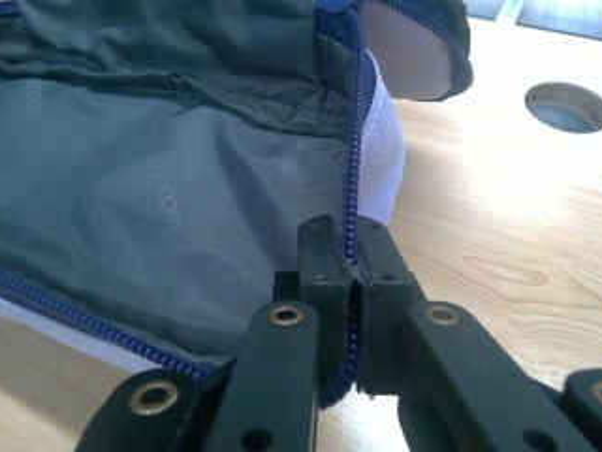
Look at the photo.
How much distance separates the camera from the surface at column 98, row 53 (millimeters)?
It's roughly 200 millimetres from the lens.
What's farther from the viewpoint: the surface at column 569, row 42 or the surface at column 98, row 145?
That's the surface at column 569, row 42.
how far is it the surface at column 19, row 347 to the surface at column 98, row 145
(Unit: millimeters)
I'd say 91 millimetres.
